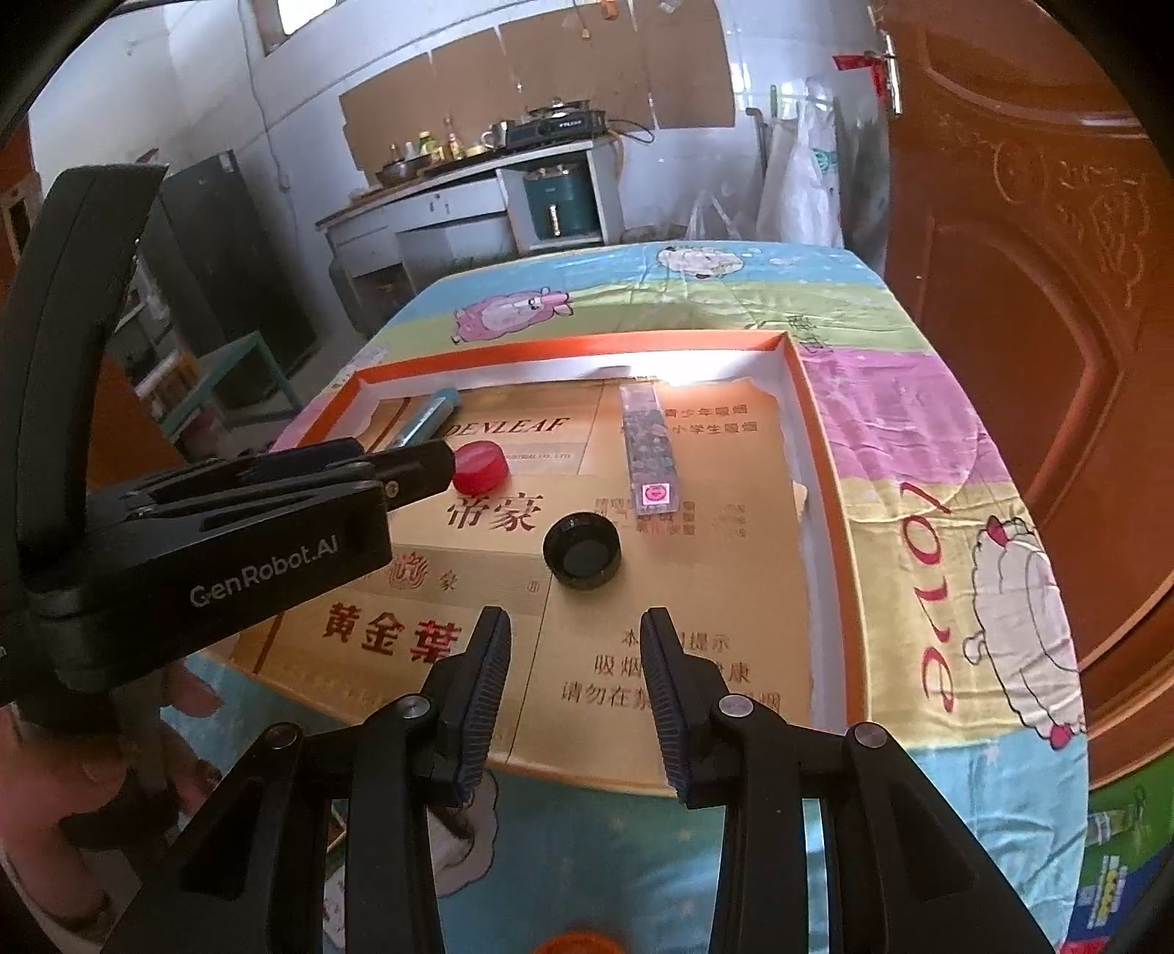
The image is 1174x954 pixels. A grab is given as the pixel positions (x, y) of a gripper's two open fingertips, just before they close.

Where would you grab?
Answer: [[604, 452], [687, 441]]

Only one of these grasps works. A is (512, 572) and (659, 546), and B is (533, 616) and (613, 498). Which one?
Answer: A

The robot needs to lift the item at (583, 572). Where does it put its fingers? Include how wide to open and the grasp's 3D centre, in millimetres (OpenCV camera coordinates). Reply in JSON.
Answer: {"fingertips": [[512, 550], [664, 550]], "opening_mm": 64, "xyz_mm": [3, 20, 185]}

